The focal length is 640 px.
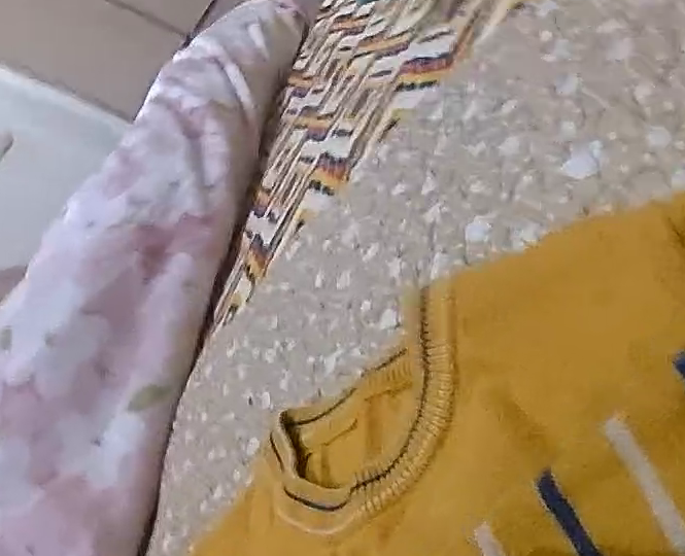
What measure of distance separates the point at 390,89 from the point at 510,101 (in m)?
0.221

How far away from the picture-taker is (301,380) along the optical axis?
1.145ft

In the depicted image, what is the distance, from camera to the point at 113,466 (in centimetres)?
56.0

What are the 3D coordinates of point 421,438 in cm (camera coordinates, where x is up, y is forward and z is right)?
(-5.2, 19.8, 2.5)

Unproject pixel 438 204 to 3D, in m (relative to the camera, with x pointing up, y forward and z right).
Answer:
(0.036, 0.301, 0.044)

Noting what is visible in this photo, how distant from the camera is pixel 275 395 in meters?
0.373

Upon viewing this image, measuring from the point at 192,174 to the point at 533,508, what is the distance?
2.274 ft

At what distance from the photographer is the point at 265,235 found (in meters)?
0.613

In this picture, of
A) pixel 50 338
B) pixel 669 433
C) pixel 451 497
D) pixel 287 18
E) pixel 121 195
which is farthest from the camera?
pixel 287 18

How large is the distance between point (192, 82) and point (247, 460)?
679mm

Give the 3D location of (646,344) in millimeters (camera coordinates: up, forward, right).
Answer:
(-13, 130, 67)

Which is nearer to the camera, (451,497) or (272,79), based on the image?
(451,497)

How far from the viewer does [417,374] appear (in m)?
0.210

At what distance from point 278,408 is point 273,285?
0.453 ft

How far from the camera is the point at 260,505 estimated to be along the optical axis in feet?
0.968

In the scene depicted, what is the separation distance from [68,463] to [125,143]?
42.4 cm

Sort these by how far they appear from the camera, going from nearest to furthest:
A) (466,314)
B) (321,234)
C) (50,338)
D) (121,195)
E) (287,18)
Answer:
1. (466,314)
2. (321,234)
3. (50,338)
4. (121,195)
5. (287,18)

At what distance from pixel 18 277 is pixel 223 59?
101.5cm

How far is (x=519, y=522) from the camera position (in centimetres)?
12.9

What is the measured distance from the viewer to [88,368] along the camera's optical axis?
0.605m

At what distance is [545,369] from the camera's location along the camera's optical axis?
0.518ft

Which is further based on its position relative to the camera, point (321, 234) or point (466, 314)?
point (321, 234)

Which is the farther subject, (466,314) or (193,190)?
(193,190)
